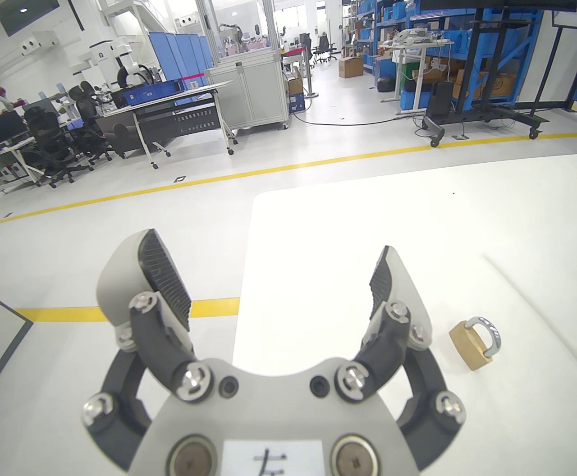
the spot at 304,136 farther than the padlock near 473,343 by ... 2.50 m
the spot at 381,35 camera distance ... 3.63 m
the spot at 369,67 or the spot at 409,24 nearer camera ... the spot at 409,24
